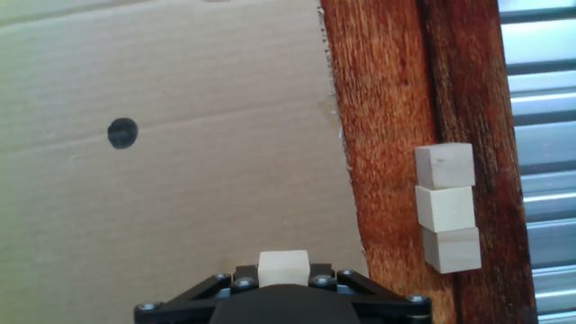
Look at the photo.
> What's the camera depth reading for the spot at pixel (314, 244)? Roughly is fine. Reply in plain English.
The depth is 307 millimeters.
> Please tell me the depth of the spot at pixel (292, 217) as seen from the camera. Roughly is fine. Reply in plain English.
Around 305 millimeters.
> Tell me the distance from the viewpoint to the spot at pixel (109, 105). Roughly is fine. Reply in plain English.
The spot at pixel (109, 105) sits about 292 millimeters away.
